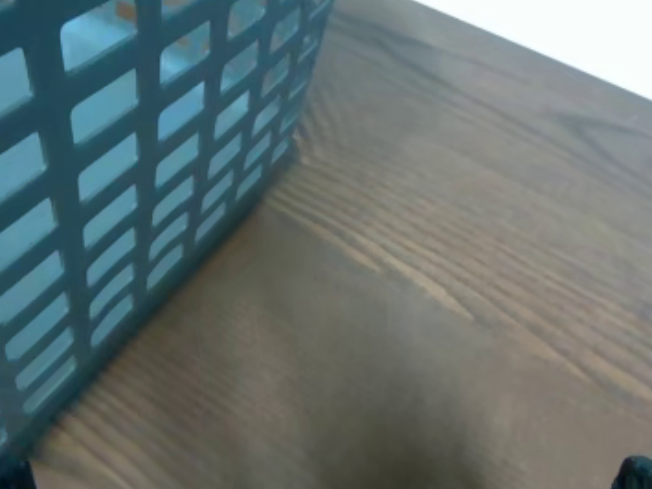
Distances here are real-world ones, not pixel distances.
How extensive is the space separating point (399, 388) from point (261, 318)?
0.269 ft

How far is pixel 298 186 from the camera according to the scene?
0.394 meters

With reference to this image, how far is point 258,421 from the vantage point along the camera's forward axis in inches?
11.10

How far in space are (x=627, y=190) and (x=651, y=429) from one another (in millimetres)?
203

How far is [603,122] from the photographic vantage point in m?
0.513

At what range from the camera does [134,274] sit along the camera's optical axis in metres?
0.242

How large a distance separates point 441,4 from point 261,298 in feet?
1.338

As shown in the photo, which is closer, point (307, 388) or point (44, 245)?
point (44, 245)

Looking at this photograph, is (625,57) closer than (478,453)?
No

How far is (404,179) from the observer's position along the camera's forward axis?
41.7 cm

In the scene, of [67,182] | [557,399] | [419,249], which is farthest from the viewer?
[419,249]

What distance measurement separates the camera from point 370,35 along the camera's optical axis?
21.20 inches

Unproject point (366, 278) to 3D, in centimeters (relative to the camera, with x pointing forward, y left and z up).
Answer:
(35.3, -2.4, -2.0)

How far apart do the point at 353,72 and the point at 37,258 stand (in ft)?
1.222

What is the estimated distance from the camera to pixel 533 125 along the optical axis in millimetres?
490

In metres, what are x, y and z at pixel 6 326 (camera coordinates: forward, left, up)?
(0.173, 0.094, -0.024)

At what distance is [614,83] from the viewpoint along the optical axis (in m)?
0.563

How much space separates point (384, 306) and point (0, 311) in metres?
0.212

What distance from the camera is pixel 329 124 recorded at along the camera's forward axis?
1.453ft

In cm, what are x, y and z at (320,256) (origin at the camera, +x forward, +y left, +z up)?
(35.7, 0.3, -0.7)

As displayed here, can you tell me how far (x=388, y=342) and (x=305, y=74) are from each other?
0.148 metres

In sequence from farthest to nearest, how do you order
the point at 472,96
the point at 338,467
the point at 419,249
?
the point at 472,96, the point at 419,249, the point at 338,467

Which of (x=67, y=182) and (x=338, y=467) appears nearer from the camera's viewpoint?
(x=67, y=182)
